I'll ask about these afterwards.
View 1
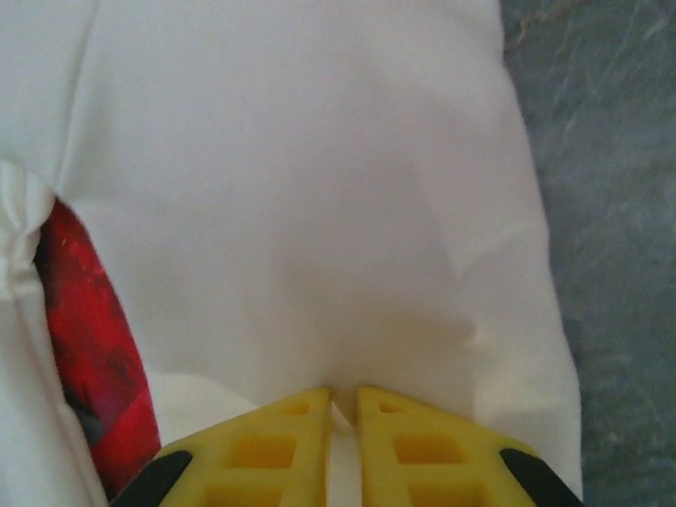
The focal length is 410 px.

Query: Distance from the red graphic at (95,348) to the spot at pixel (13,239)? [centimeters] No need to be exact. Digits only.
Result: 4
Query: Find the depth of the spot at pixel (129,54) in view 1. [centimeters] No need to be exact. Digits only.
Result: 11
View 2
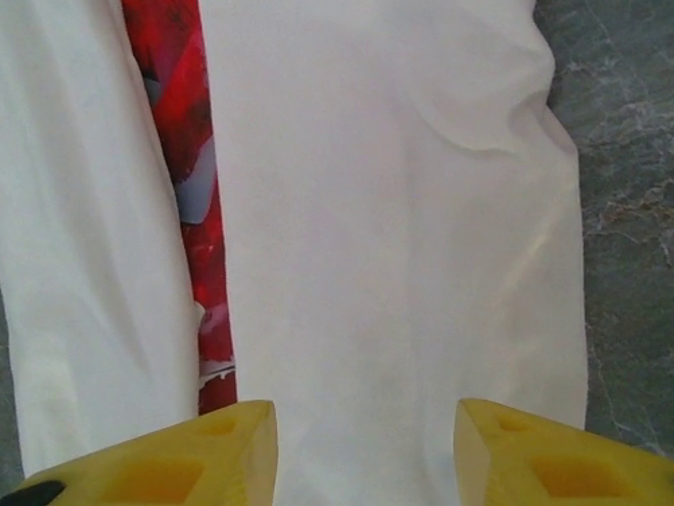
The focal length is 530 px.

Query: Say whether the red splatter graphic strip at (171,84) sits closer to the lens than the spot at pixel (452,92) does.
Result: No.
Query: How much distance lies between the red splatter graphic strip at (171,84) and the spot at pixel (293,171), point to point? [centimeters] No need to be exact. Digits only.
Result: 5
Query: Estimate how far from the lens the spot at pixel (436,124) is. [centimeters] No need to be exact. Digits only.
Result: 13
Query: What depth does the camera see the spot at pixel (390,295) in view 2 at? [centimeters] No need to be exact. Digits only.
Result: 14
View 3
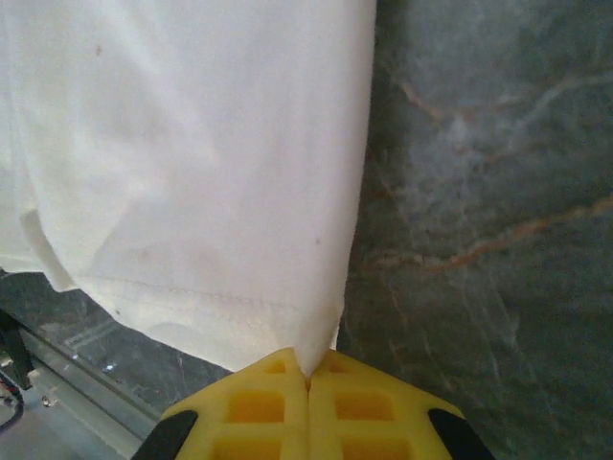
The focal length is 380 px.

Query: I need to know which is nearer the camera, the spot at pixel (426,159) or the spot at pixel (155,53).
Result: spot at pixel (426,159)
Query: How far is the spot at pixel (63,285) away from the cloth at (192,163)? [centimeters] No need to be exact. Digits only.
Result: 10
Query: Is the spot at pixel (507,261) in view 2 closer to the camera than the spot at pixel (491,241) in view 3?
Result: No.
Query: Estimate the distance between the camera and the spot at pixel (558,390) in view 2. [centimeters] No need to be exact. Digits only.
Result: 12
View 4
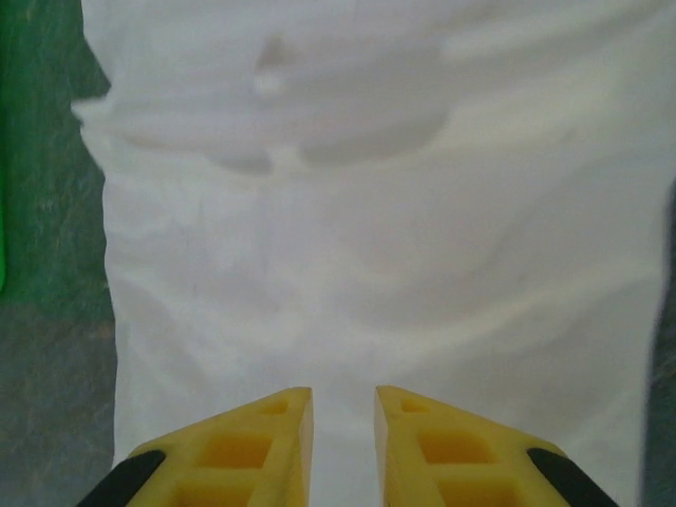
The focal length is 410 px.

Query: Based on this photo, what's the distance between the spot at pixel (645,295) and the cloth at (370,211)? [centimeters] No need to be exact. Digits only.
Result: 8
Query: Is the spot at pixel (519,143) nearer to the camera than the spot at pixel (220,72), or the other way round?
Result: spot at pixel (519,143)
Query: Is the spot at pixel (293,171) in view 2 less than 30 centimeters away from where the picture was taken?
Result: Yes.
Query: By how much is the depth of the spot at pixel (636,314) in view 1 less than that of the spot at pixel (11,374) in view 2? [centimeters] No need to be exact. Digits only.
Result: 16
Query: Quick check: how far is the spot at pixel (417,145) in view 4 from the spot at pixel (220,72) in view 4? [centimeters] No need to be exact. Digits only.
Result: 11
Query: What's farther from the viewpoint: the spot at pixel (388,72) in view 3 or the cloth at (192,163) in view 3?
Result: cloth at (192,163) in view 3
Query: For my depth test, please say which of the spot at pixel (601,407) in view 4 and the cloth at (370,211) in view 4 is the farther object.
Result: cloth at (370,211) in view 4
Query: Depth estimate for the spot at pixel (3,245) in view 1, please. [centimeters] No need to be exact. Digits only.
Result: 11
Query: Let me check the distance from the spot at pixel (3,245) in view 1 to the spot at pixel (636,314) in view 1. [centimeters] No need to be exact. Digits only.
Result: 15
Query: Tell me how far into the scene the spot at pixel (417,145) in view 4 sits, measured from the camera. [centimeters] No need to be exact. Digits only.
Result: 14
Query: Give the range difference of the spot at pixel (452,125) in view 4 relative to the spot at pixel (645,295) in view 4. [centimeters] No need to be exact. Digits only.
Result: 3
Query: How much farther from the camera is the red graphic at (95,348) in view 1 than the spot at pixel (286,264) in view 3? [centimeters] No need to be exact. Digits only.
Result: 2
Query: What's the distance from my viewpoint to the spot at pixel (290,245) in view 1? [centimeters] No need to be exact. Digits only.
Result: 10
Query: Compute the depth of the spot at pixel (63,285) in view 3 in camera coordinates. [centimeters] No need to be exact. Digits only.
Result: 16
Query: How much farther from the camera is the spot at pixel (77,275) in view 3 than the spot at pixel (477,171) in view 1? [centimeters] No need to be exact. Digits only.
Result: 6
